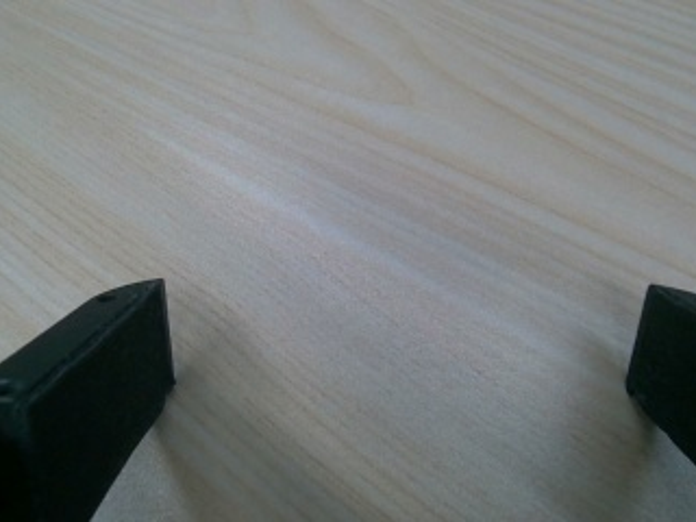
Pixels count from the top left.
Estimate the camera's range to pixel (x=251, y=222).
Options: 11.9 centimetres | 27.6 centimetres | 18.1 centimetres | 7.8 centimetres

11.9 centimetres

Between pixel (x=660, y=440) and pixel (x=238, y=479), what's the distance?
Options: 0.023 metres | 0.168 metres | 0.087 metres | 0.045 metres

0.087 metres

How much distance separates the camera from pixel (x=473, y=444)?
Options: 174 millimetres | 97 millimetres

97 millimetres

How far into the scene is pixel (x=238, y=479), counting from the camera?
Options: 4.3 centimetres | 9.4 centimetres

9.4 centimetres

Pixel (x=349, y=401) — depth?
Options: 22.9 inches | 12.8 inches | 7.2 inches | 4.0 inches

4.0 inches

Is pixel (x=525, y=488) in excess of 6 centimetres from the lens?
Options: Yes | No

Yes

